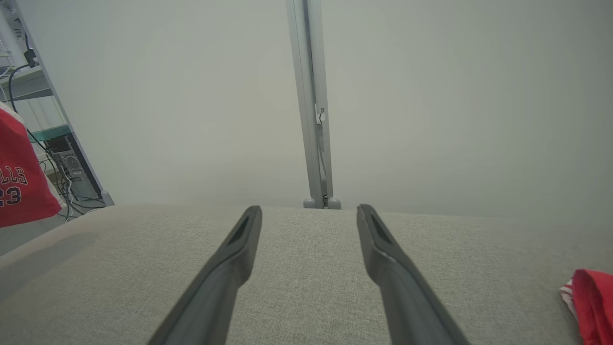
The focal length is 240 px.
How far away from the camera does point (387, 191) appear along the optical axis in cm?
66.8

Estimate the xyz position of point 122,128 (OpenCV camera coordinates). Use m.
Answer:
(-0.666, -0.231, 0.843)

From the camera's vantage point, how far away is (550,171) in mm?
512

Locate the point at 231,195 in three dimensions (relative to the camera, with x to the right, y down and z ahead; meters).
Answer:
(-0.264, 0.013, 0.839)

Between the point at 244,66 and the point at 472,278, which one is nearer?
the point at 472,278

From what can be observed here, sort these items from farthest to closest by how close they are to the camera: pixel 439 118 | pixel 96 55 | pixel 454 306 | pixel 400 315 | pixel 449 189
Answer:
1. pixel 96 55
2. pixel 449 189
3. pixel 439 118
4. pixel 454 306
5. pixel 400 315

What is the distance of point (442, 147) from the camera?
0.567 meters

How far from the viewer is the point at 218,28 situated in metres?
0.592

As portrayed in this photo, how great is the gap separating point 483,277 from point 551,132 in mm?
464

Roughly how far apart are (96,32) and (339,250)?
0.979m

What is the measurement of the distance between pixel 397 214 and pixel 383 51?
0.372m

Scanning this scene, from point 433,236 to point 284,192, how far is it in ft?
1.681

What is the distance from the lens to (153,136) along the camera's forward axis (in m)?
0.819

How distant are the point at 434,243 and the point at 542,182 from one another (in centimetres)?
45.0

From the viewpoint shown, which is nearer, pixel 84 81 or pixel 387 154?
pixel 387 154

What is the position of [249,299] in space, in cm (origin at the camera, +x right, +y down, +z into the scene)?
(-5.9, 11.3, 24.7)

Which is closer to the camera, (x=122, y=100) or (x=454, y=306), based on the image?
(x=454, y=306)

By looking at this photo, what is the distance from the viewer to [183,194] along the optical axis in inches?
35.77

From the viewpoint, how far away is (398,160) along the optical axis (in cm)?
61.8

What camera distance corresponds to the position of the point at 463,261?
271 mm

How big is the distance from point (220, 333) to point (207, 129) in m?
0.771

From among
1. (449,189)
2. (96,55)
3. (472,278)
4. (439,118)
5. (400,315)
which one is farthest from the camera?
(96,55)

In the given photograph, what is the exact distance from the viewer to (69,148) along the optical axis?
1.330 m
